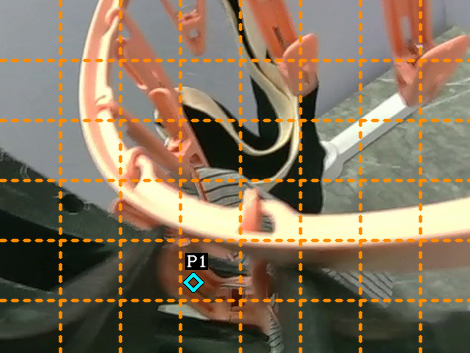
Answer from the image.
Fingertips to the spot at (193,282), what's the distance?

1.7 cm

